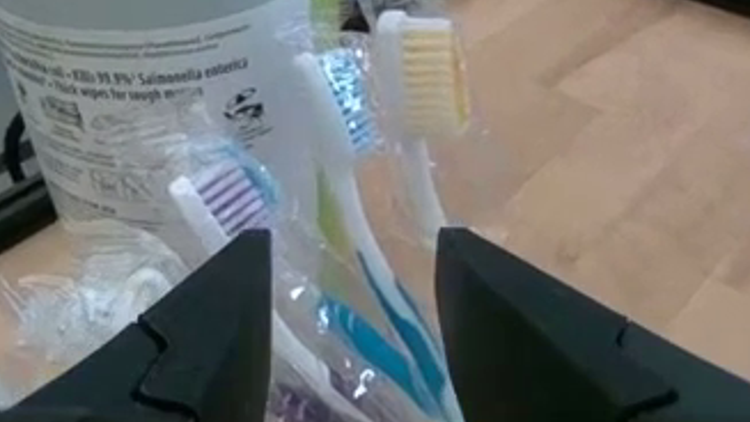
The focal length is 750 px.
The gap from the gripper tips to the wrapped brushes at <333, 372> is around 9.1 centimeters.
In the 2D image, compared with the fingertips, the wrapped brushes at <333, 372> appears lower.
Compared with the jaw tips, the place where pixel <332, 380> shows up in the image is lower.
